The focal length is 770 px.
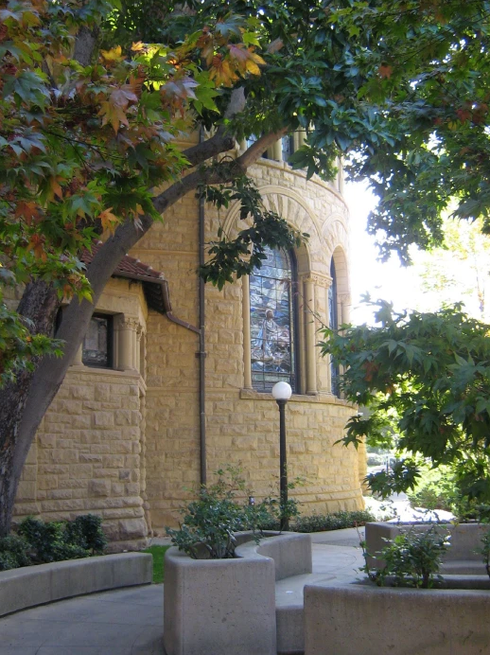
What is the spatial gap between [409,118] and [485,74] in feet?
2.77

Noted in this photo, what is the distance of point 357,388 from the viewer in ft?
20.0

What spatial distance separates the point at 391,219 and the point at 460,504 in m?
7.95

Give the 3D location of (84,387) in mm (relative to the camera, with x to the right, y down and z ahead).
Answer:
(-2626, 983, 12580)

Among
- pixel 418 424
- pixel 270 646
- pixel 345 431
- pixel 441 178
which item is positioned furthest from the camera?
pixel 345 431

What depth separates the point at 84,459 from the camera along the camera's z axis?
12.4 metres

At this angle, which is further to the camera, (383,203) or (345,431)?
(345,431)

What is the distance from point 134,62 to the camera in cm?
503

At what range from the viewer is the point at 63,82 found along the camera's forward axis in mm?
5800

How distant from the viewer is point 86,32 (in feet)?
32.1

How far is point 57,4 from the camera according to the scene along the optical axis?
282 inches

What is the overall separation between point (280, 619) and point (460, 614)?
180 centimetres

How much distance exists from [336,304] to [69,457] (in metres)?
10.3

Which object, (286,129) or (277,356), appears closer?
(286,129)

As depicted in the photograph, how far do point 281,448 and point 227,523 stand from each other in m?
5.17

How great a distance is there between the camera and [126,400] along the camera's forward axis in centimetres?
1316

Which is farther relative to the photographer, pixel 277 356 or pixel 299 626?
pixel 277 356

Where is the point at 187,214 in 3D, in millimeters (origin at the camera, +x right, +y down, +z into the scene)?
(-1208, -2386, 16213)

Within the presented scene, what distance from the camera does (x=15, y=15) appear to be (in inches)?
175

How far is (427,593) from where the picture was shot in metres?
5.18

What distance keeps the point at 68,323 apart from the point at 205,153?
121 inches

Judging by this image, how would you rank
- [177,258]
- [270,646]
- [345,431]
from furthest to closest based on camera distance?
[345,431] > [177,258] > [270,646]

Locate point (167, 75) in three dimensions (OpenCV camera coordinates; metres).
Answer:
(-0.50, -1.63, 4.97)
